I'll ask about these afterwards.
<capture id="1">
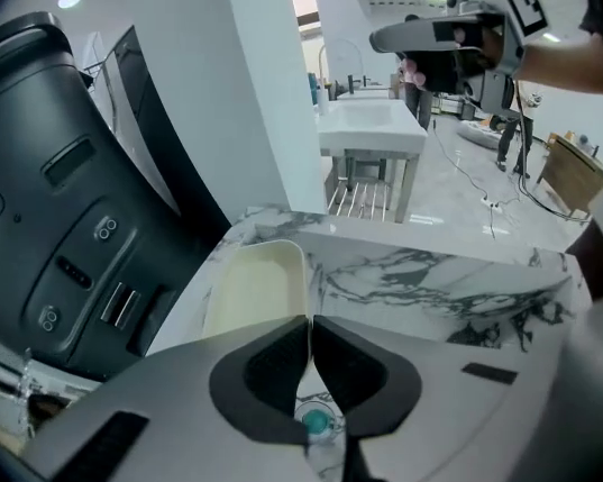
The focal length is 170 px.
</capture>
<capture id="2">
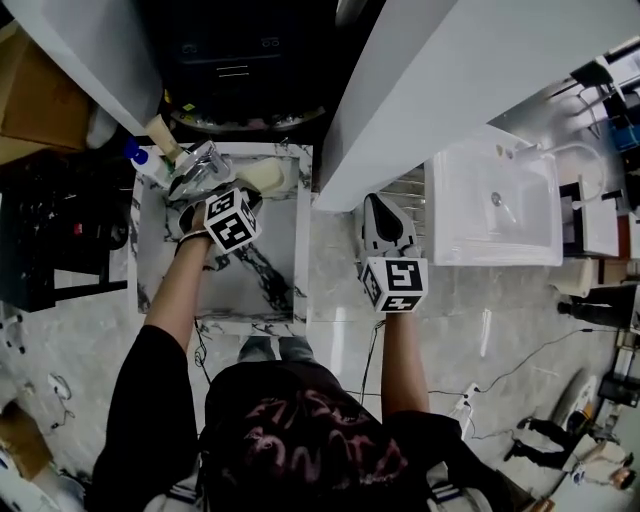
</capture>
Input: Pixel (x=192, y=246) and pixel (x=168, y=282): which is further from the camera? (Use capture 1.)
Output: Pixel (x=192, y=246)
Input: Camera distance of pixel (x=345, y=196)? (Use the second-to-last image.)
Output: Around 108.4 centimetres
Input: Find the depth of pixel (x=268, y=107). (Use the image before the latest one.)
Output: Around 20.6 centimetres
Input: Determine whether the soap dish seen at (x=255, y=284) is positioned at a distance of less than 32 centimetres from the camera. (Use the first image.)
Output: Yep
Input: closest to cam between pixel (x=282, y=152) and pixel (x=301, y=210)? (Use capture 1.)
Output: Pixel (x=282, y=152)
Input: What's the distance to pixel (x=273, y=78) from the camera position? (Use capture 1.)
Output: Around 19.3 centimetres
